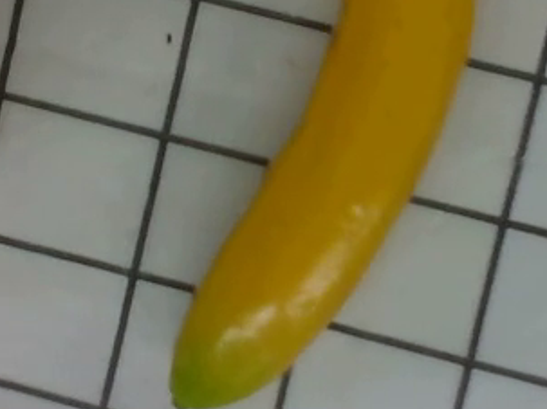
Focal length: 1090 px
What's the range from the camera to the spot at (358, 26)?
About 0.284 metres
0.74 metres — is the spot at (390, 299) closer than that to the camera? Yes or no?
Yes
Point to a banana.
(389, 51)
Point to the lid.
Lid not found
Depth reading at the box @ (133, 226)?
Not in the image
